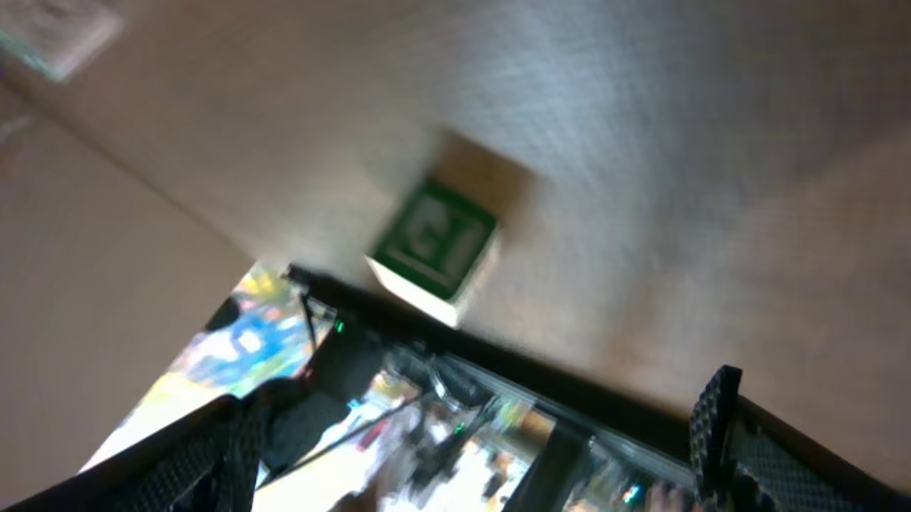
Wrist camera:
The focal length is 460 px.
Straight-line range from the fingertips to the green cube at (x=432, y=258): 1.9 in.
